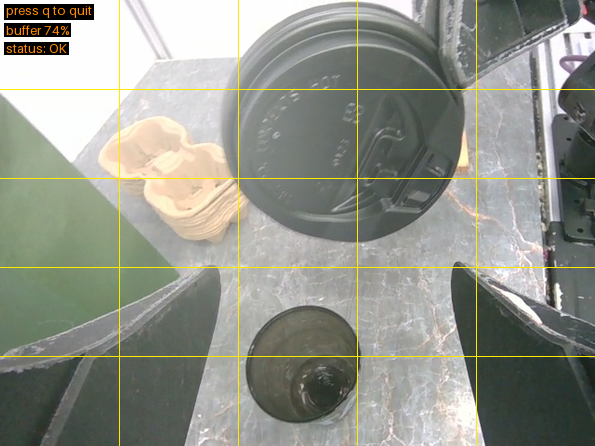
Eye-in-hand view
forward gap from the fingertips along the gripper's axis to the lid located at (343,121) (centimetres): 3
